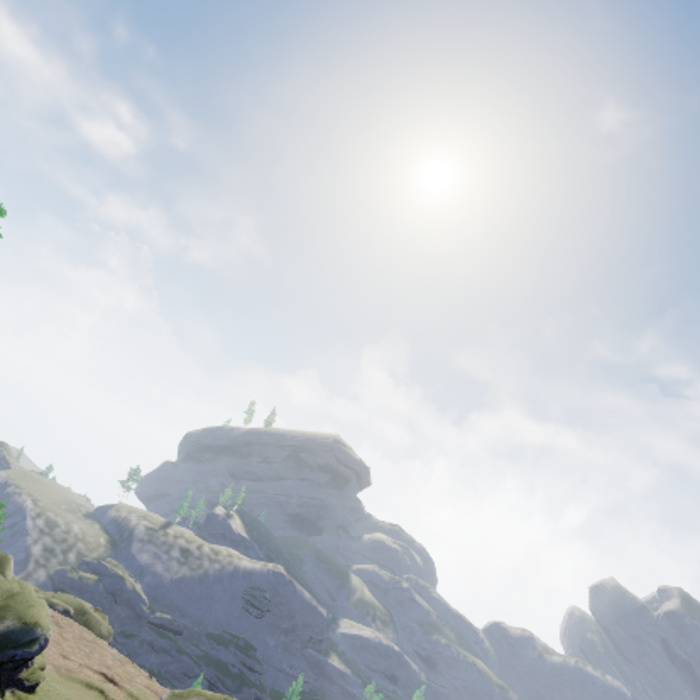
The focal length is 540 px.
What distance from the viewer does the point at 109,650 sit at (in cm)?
5937

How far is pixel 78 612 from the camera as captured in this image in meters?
65.6

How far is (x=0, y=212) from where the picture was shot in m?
9.85

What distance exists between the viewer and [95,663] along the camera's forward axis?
5389 centimetres

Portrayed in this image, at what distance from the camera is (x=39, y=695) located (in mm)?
35565

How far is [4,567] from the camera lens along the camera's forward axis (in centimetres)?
4611

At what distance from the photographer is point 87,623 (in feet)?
213

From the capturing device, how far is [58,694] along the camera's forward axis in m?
37.8

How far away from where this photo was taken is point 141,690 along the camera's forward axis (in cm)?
5415
